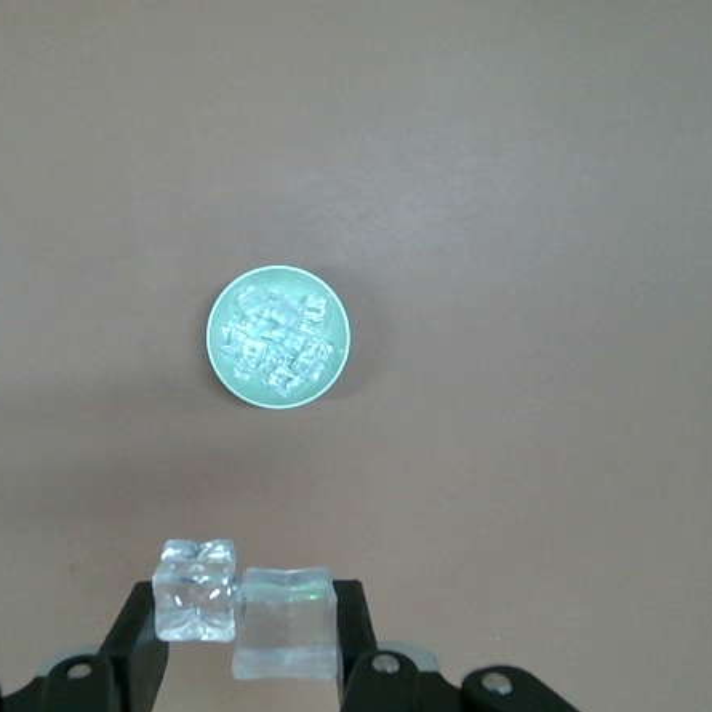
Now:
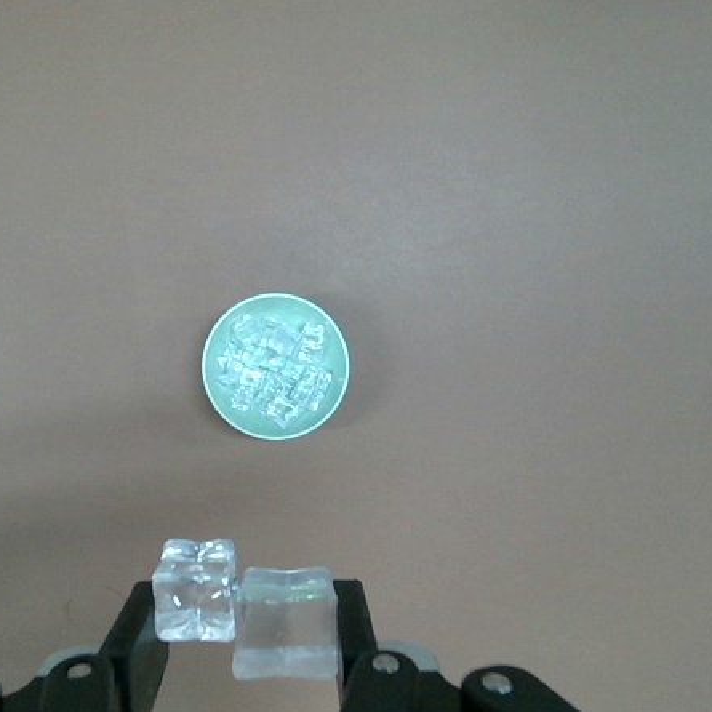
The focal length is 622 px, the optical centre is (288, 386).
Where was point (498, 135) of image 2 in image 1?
[501, 112]
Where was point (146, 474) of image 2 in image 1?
[150, 440]
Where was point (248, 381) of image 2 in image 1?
[251, 351]
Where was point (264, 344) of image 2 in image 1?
[267, 315]
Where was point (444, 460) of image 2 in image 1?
[439, 431]
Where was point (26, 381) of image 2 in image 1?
[33, 348]
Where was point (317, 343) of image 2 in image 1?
[319, 315]
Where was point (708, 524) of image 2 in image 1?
[691, 496]
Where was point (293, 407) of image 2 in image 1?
[294, 377]
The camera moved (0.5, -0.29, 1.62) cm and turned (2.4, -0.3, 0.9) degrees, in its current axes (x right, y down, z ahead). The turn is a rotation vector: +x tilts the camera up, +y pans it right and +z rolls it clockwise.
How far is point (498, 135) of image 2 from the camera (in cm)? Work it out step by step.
Same point in image 1: (501, 112)
Lens distortion: small
With the camera's turn undone = (501, 112) rotated by (-2.4, 0.3, -0.9) degrees = (497, 139)
Shift in y = 139 - 135 = 4 px, too small to triangulate
Estimated depth ~ 58.3 cm
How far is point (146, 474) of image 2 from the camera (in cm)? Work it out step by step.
Same point in image 1: (150, 440)
Lens distortion: small
With the camera's turn undone = (150, 440) rotated by (-2.4, 0.3, -0.9) degrees = (154, 468)
Shift in x = 154 - 146 = 8 px, too small to triangulate
Estimated depth ~ 62.8 cm
